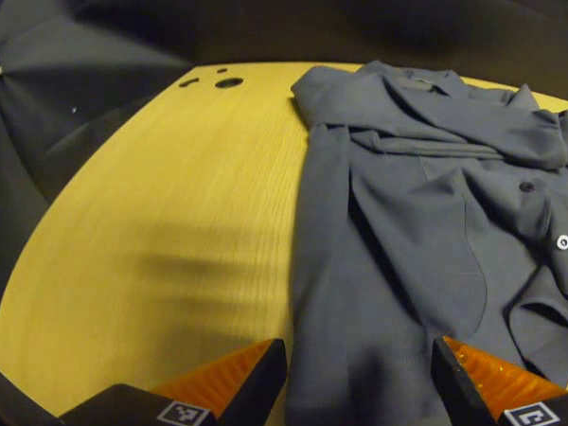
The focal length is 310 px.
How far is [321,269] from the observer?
0.20 metres

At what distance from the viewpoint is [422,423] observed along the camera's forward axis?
11.9cm

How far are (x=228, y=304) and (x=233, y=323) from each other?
0.02 metres

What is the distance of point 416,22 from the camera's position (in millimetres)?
404

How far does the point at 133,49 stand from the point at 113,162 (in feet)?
1.38

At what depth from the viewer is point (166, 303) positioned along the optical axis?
0.20 metres

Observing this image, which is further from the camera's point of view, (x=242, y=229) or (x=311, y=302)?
(x=242, y=229)

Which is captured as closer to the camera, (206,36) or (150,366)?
(150,366)

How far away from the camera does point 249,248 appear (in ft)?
0.74

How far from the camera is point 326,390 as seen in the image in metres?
0.14

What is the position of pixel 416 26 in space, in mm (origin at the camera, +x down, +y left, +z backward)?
(-387, -212, -413)

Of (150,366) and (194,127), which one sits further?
(194,127)

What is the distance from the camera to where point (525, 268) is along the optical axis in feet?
0.58

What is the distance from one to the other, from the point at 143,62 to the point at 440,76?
0.65 metres

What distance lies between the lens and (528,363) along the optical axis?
0.13 meters

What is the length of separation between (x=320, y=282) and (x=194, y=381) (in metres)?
0.12

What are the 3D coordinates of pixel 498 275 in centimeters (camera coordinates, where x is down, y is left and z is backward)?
(5.5, -15.5, -17.8)
